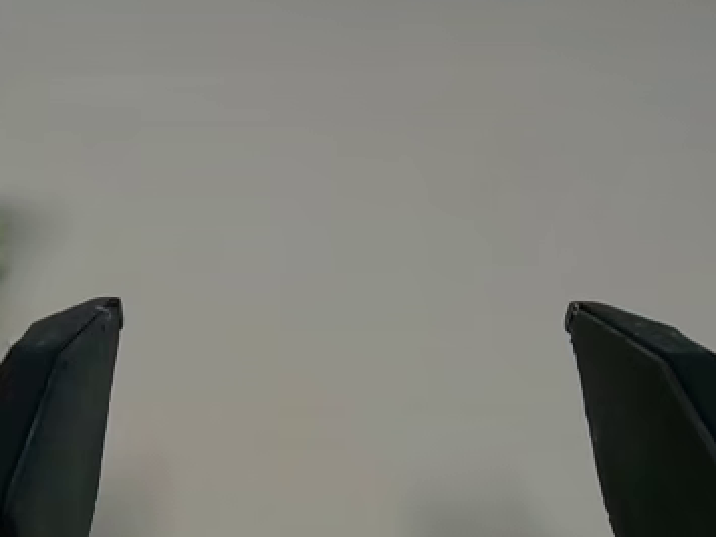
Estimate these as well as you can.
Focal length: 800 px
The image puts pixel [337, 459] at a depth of 18.1 cm.
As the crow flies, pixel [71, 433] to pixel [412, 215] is 19.9 cm.
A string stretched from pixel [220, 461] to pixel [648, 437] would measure 10.2 cm.
